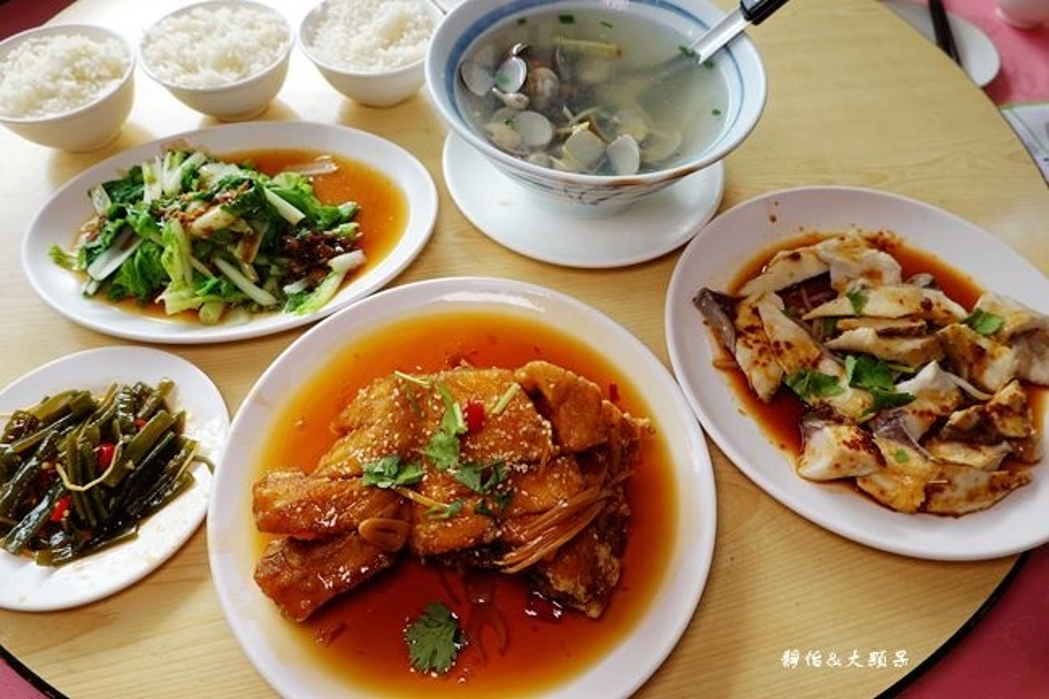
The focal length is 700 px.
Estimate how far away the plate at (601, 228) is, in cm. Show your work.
Opposite edges: (441, 169), (722, 201)
Real size: about 21.0 cm
Size in pixels = sqrt((722 - 441)^2 + (201 - 169)^2) = 283 px
Distance = focal length * real size / size in pixels = 700 * 21.0 / 283 = 51.9 cm
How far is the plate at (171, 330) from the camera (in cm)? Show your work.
Opposite edges: (23, 271), (436, 188)
Real size: about 28.7 cm
Size in pixels = sqrt((436 - 23)^2 + (271 - 188)^2) = 421 px
Distance = focal length * real size / size in pixels = 700 * 28.7 / 421 = 47.7 cm
